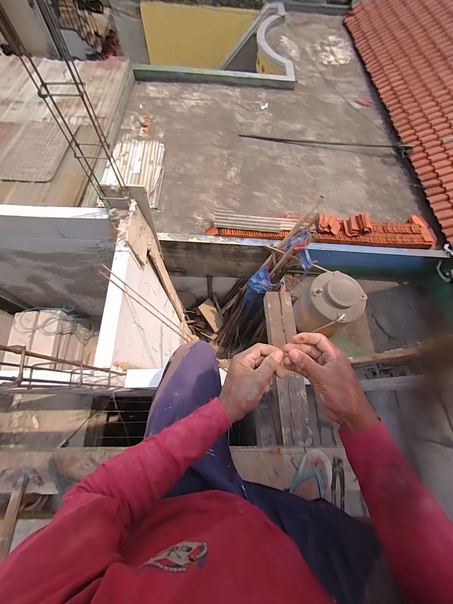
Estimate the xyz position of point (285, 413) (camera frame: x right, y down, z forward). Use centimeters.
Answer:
(23.3, 43.6, 88.4)

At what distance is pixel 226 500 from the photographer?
1.323 ft

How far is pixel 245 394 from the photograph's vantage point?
361 mm

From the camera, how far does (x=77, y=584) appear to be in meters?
0.176

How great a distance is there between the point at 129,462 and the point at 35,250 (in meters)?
2.162

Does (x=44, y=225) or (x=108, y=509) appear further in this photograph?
(x=44, y=225)

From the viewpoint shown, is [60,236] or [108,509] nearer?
[108,509]

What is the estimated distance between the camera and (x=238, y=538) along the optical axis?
310 millimetres

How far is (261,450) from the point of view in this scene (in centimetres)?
78.3

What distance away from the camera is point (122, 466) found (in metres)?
0.327

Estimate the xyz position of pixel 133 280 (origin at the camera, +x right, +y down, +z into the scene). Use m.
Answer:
(-0.517, -0.121, 1.251)

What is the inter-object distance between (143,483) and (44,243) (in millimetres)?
2140

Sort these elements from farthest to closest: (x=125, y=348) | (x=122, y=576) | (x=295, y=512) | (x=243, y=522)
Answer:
(x=125, y=348) > (x=295, y=512) > (x=243, y=522) > (x=122, y=576)

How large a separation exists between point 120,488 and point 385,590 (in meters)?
0.409

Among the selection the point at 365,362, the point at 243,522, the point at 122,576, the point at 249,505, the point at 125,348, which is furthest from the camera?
the point at 125,348

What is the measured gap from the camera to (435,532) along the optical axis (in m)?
0.268

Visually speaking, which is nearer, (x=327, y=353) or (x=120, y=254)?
(x=327, y=353)

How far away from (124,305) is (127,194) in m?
0.587

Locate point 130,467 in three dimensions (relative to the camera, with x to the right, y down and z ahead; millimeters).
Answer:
(-138, 238, 324)

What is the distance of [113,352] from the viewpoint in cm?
102.1

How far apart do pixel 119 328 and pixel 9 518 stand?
0.665 meters

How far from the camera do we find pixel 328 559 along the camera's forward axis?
380mm

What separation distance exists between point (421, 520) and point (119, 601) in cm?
33.5
